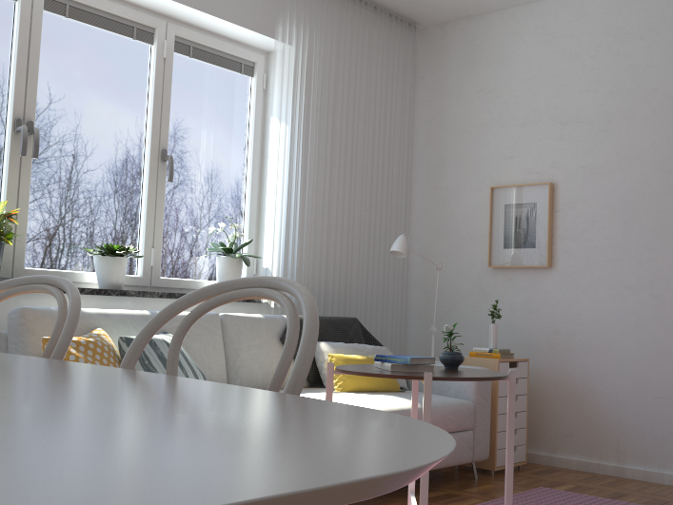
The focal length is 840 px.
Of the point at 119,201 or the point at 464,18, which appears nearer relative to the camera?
the point at 119,201

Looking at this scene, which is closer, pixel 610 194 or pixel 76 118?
pixel 76 118

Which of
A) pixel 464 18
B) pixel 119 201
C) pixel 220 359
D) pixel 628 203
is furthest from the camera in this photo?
pixel 464 18

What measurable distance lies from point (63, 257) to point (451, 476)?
2.33m

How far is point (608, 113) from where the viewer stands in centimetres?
495

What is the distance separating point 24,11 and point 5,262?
3.88 feet

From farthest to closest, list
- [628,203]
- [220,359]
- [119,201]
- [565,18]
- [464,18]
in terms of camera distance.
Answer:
[464,18]
[565,18]
[628,203]
[119,201]
[220,359]

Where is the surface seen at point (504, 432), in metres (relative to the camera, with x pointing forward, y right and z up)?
(4.70, 0.95, -1.01)

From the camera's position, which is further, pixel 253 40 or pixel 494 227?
pixel 494 227

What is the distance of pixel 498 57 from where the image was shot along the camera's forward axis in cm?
551

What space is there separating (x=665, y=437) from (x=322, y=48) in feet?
9.87

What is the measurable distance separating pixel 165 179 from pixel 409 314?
204 centimetres

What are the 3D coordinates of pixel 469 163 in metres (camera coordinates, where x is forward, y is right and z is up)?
(5.59, 0.89, 0.60)

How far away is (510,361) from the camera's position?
4973mm

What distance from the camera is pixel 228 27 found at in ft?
15.7

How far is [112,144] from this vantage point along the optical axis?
445 centimetres

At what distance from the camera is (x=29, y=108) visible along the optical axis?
4076 mm

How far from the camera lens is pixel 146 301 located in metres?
4.28

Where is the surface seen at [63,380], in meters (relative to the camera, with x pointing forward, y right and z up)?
(1.04, -0.33, -0.15)

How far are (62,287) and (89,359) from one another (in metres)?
1.68

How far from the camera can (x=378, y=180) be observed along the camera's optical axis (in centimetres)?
554

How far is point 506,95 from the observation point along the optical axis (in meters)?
5.44

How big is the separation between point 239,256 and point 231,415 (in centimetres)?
396
